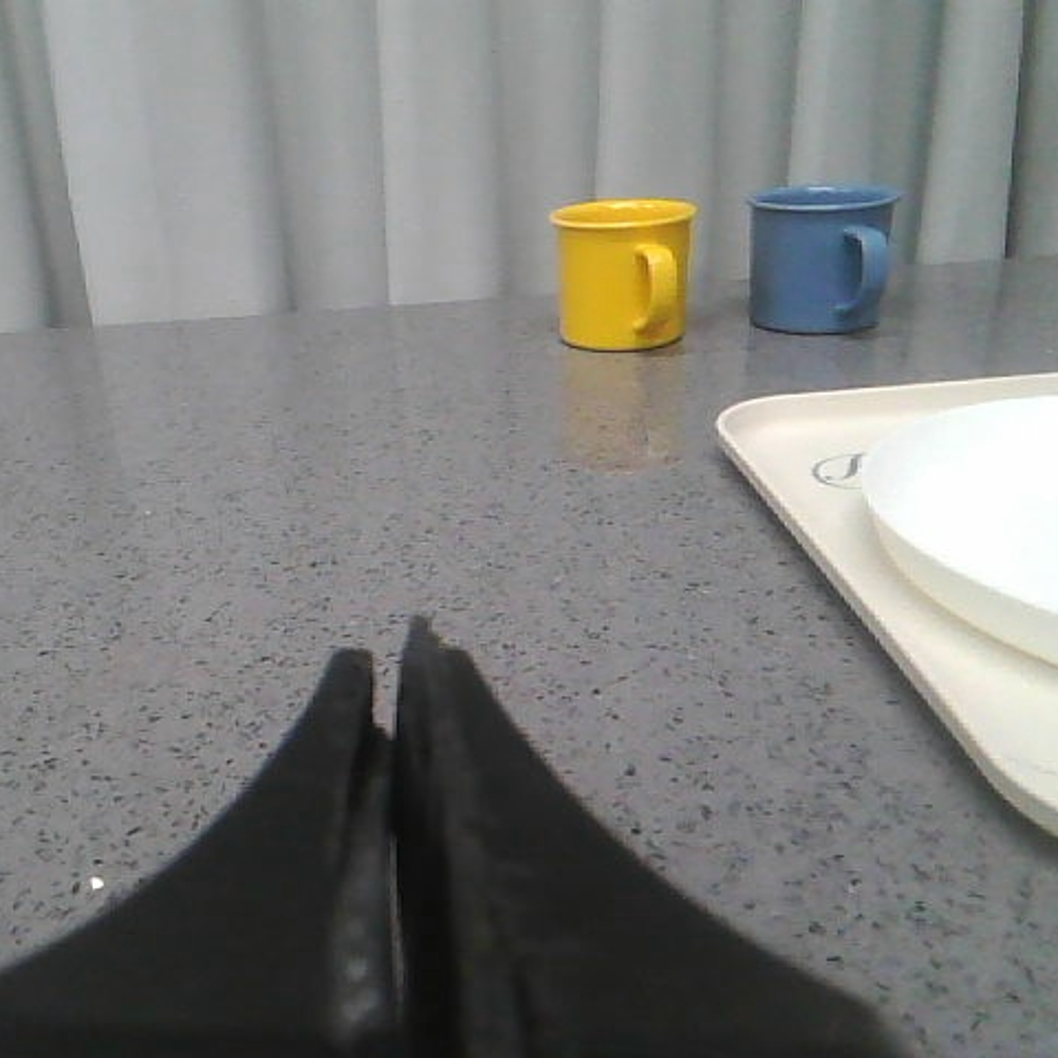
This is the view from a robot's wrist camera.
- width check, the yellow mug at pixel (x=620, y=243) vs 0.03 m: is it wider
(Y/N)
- Y
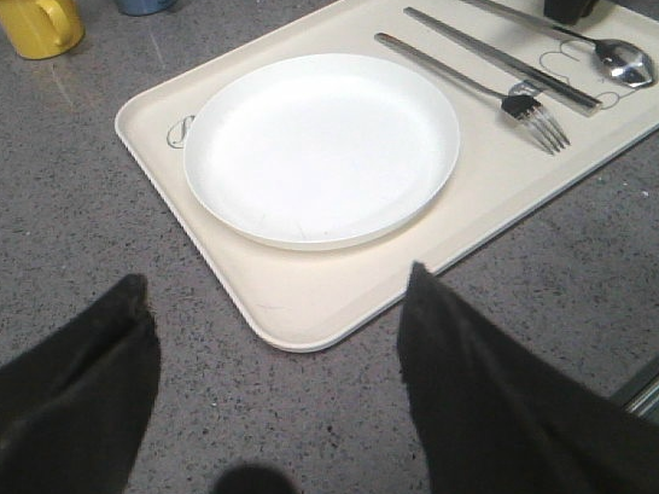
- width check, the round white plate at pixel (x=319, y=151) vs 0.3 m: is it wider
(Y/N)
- N
